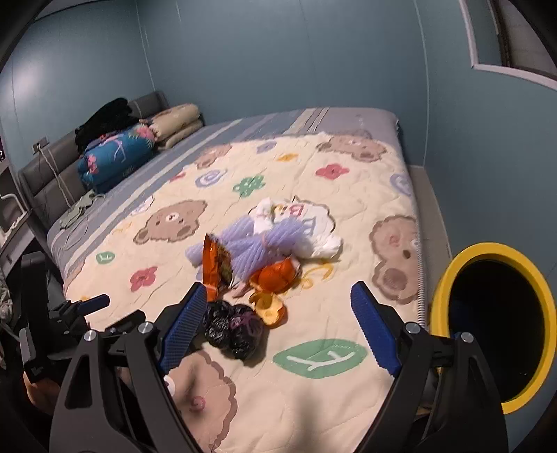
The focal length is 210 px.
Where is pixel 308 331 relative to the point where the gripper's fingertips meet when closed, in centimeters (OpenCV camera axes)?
(3.5, 9.5, 11.2)

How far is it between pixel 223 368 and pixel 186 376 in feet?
0.176

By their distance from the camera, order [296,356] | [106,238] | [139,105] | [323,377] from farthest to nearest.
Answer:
[139,105] > [106,238] > [296,356] > [323,377]

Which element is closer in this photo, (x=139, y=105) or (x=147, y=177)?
(x=147, y=177)

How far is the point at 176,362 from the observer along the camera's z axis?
0.072 meters

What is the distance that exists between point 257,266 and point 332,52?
1628 mm

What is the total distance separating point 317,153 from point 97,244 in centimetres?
88.5

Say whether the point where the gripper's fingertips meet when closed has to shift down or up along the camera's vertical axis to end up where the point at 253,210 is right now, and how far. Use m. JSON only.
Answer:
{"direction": "up", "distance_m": 0.072}

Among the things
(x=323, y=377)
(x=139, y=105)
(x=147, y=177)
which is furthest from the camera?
(x=139, y=105)

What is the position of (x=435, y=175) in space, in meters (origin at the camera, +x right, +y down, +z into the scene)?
(1.052, -0.339, 1.140)

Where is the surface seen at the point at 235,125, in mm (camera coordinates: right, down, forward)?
(-356, -814, 1573)

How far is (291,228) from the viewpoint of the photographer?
0.315 metres

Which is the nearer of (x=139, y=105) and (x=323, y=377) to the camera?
(x=323, y=377)

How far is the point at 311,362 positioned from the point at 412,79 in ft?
5.682

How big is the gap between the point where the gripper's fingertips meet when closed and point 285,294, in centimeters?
18.1

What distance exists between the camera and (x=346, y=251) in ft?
1.082

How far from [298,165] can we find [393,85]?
127.0 cm

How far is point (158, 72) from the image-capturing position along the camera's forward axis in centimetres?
167.1

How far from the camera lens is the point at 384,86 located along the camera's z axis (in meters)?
1.179

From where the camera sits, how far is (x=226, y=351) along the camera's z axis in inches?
9.33

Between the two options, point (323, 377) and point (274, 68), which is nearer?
point (323, 377)

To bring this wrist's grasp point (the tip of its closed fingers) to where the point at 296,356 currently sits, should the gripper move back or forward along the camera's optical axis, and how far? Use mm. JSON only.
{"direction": "forward", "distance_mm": 88}

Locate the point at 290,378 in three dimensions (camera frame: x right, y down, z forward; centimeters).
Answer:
(1.2, 17.1, 19.5)

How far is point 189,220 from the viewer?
1.715ft

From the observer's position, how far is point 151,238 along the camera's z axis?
49.8 centimetres

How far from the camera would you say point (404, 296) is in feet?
0.797

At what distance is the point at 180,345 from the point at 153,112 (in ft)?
8.468
